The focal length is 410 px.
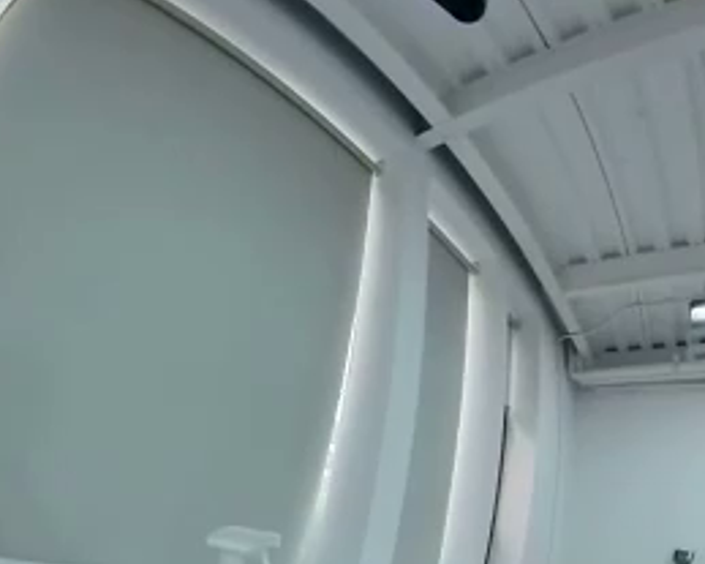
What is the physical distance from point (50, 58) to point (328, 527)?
5.717 ft

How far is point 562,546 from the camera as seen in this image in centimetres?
304.1

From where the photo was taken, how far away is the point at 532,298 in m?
3.222

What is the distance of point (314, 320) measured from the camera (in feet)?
4.935

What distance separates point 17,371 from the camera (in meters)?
0.672

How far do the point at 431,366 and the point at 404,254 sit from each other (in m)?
0.658

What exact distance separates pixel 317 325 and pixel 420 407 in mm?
783

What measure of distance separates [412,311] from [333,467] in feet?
2.283

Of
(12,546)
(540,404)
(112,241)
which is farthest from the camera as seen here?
(540,404)

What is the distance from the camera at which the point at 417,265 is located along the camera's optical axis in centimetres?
185.9

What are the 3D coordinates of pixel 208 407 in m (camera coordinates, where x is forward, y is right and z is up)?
(1.062, -0.394, -0.345)

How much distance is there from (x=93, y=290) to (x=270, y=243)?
651 mm

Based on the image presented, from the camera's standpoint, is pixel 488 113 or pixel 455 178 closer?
pixel 488 113

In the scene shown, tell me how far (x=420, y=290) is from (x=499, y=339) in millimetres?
968

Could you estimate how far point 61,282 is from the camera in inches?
31.88

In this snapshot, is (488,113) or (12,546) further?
(488,113)

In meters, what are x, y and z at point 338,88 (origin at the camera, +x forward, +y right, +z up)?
(1.745, -0.024, 0.798)

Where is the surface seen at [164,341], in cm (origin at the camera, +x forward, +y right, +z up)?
(99.8, -48.8, -14.5)

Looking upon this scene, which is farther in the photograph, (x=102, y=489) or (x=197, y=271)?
(x=197, y=271)

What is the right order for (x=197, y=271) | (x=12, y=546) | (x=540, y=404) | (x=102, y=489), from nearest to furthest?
(x=12, y=546), (x=102, y=489), (x=197, y=271), (x=540, y=404)

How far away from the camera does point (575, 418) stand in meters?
3.610

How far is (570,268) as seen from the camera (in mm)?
3222

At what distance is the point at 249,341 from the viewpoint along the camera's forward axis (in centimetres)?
123.6
